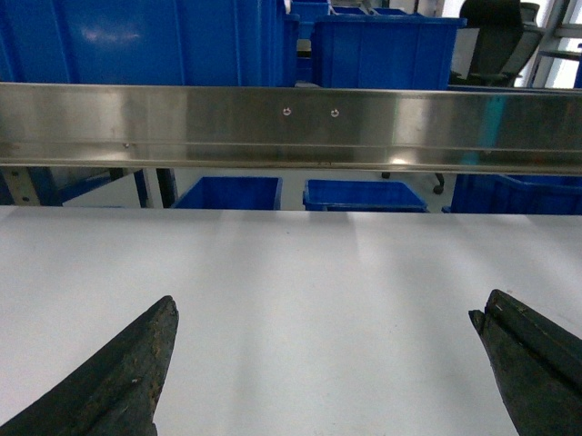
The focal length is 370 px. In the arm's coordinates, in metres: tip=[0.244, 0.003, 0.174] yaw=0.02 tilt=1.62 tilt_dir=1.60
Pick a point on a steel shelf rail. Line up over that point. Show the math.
Steel shelf rail: at (272, 123)
Going straight down, the gripper lands: below the image
Offset right in the image ≈ -0.043 m
Offset up in the image ≈ 0.369 m
Image right, in the arm's axes = (cos(yaw), sin(yaw)) = (cos(0.02), sin(0.02)) = (1.000, 0.020)
Image up, in the arm's axes = (-sin(yaw), cos(yaw)) = (-0.020, 1.000)
Move = offset right · image right + offset up · image up = -0.043 · (1.000, 0.020) + 0.369 · (-0.020, 1.000) = (-0.050, 0.368) m
Goal = tip + move = (0.244, 0.003) + (-0.050, 0.368) = (0.194, 0.371) m
Distance to move = √((-0.050)² + 0.368²) = 0.371 m
Lined up before moving (within 0.02 m)? 0.371 ≥ 0.02, so no
